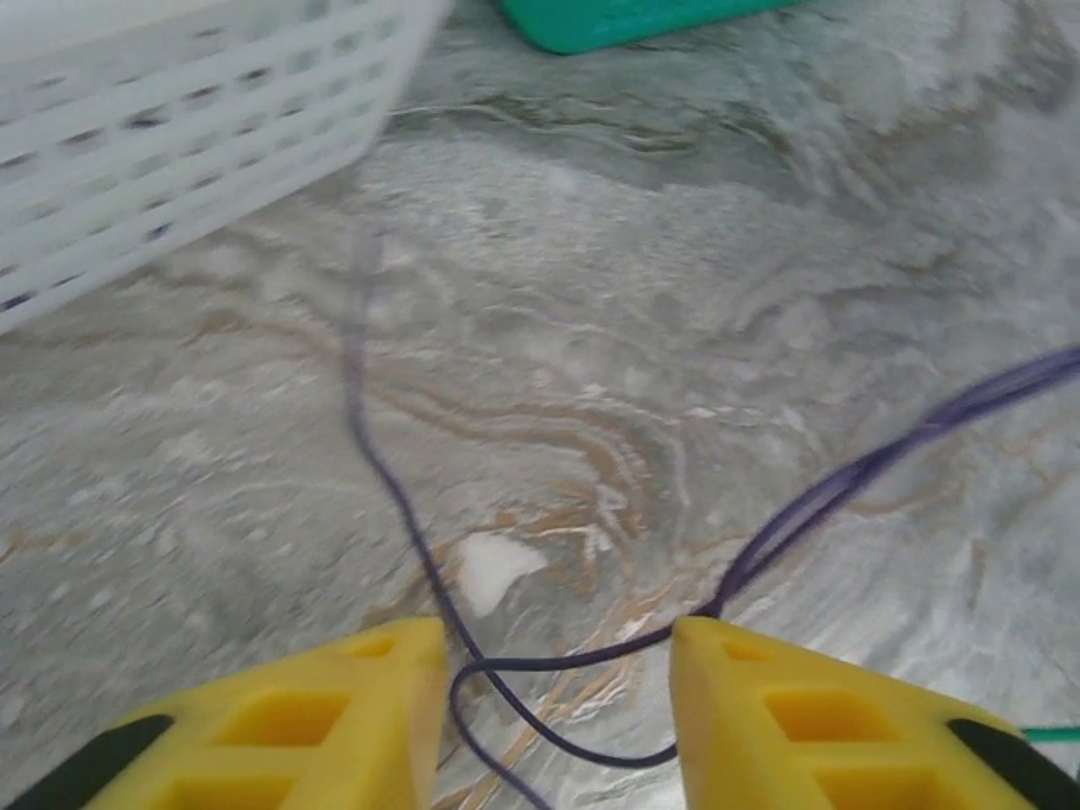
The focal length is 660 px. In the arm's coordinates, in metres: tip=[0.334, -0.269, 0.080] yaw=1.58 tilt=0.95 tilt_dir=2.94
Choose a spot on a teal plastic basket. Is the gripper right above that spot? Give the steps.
Teal plastic basket: at (561, 26)
Where the gripper would land: (480, 686)
Offset right in the image ≈ 0.013 m
Offset up in the image ≈ 0.204 m
Image right, in the arm's axes = (cos(yaw), sin(yaw)) = (cos(1.58), sin(1.58)) = (-0.009, 1.000)
Image up, in the arm's axes = (-sin(yaw), cos(yaw)) = (-1.000, -0.009)
Move = offset right × image right + offset up × image up = 0.013 × (-0.009, 1.000) + 0.204 × (-1.000, -0.009) = (-0.204, 0.011) m
Goal = tip + move = (0.334, -0.269) + (-0.204, 0.011) = (0.130, -0.258) m
Length of the move = √((-0.204)² + 0.011²) = 0.204 m
Lined up (within 0.02 m)? 0.204 ≥ 0.02, so no
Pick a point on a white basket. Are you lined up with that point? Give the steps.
White basket: at (159, 118)
Where the gripper would land: (480, 686)
Offset right in the image ≈ -0.070 m
Offset up in the image ≈ 0.082 m
Image right, in the arm's axes = (cos(yaw), sin(yaw)) = (cos(1.58), sin(1.58)) = (-0.009, 1.000)
Image up, in the arm's axes = (-sin(yaw), cos(yaw)) = (-1.000, -0.009)
Move = offset right × image right + offset up × image up = -0.070 × (-0.009, 1.000) + 0.082 × (-1.000, -0.009) = (-0.081, -0.071) m
Goal = tip + move = (0.334, -0.269) + (-0.081, -0.071) = (0.253, -0.340) m
Length of the move = √((-0.081)² + (-0.071)²) = 0.108 m
Lined up (within 0.02 m)? 0.108 ≥ 0.02, so no
